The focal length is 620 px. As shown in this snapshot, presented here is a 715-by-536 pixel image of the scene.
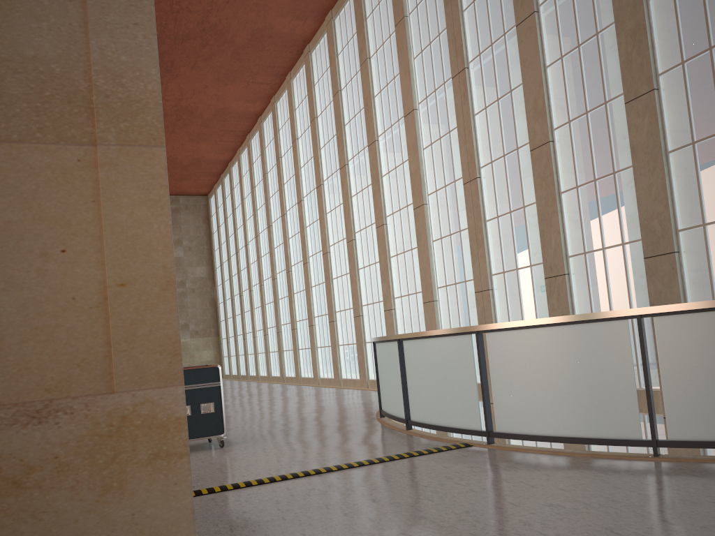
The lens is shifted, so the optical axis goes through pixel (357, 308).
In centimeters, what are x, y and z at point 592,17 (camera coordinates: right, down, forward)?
(559, -694, 1471)

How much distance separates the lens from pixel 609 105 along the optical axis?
567 inches

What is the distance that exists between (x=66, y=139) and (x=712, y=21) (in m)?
12.3

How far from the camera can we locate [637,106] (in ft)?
44.4

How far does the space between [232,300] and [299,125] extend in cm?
2167

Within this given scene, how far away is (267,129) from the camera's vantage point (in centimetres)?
4024

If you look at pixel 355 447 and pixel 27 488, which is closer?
pixel 27 488

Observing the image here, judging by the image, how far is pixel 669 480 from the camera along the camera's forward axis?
6203mm

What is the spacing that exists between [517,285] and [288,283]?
2158 cm

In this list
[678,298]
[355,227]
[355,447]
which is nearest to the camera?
[355,447]

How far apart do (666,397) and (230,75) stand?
3264 centimetres

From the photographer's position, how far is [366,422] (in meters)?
13.1

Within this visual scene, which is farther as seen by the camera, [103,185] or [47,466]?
[103,185]

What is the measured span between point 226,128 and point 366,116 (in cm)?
1958

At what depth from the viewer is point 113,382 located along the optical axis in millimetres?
5059

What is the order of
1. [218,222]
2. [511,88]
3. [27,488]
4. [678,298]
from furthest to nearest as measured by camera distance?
[218,222] → [511,88] → [678,298] → [27,488]

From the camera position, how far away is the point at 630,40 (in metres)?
13.6

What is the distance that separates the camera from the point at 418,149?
73.2ft

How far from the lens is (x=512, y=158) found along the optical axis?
58.2 feet

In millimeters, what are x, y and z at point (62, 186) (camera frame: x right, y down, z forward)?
(-2408, -995, 5043)

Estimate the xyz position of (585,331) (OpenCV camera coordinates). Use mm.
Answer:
(2868, 285, 7772)

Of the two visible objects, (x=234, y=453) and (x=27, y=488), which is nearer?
(x=27, y=488)

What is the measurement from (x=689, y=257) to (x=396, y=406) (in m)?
6.84
